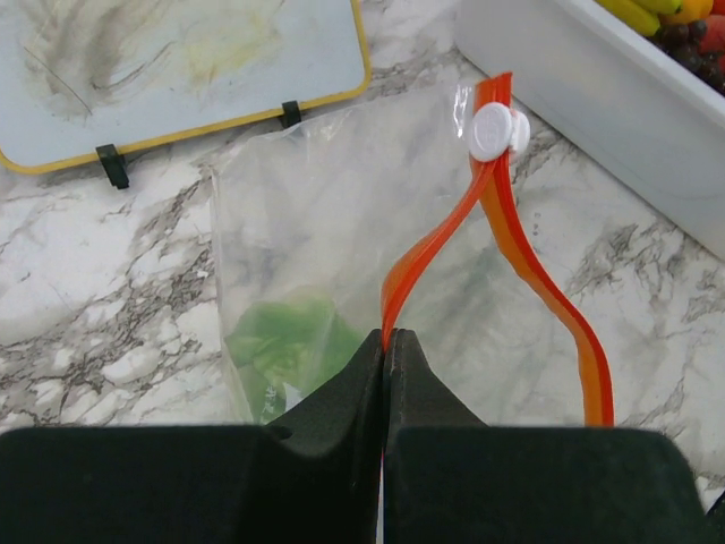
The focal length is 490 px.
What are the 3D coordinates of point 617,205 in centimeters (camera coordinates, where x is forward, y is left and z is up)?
(45.2, -24.8, 6.4)

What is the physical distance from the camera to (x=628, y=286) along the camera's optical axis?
423mm

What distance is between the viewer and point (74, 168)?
43.1cm

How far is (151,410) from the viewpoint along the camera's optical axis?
0.366 meters

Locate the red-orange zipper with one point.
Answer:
[501, 221]

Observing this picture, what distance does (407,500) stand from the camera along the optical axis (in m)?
0.031

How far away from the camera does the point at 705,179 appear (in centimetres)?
37.3

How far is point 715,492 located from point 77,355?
50.4cm

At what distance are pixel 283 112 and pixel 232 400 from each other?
9.44 inches

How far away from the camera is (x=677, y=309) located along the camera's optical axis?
41.7 centimetres

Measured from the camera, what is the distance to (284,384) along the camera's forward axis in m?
0.369

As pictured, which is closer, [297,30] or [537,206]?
[297,30]

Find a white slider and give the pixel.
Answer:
[491,129]

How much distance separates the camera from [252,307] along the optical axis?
1.301ft

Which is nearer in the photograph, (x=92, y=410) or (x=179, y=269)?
(x=92, y=410)

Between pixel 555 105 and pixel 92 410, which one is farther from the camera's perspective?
pixel 555 105

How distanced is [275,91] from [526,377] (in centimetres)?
31.8

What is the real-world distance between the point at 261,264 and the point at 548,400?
0.259 metres

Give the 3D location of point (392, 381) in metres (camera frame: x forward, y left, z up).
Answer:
(0.101, -0.006, -0.022)
